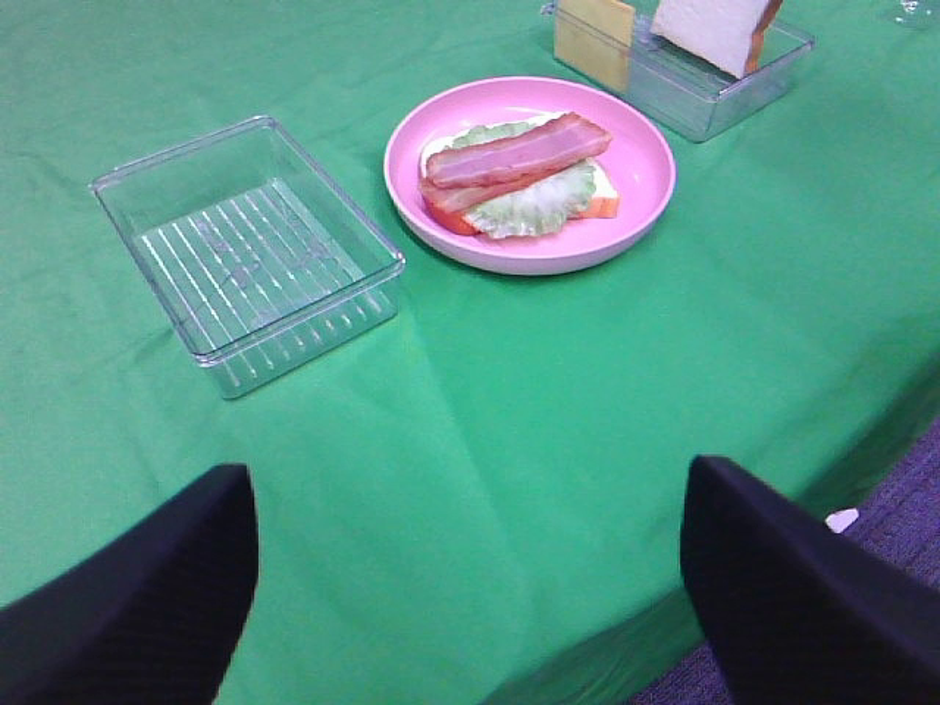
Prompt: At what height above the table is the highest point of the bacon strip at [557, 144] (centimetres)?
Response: The top of the bacon strip at [557, 144] is 4.0 centimetres above the table.

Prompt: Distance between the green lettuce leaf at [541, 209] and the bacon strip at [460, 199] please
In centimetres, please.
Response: The estimated distance from the bacon strip at [460, 199] to the green lettuce leaf at [541, 209] is 5.7 centimetres.

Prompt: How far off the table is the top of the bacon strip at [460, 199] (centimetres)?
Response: Measured up from the table, the highest point of the bacon strip at [460, 199] is at 3.2 centimetres.

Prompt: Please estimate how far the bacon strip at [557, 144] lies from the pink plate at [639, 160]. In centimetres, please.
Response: Measured point to point, the bacon strip at [557, 144] and the pink plate at [639, 160] are 6.8 centimetres apart.

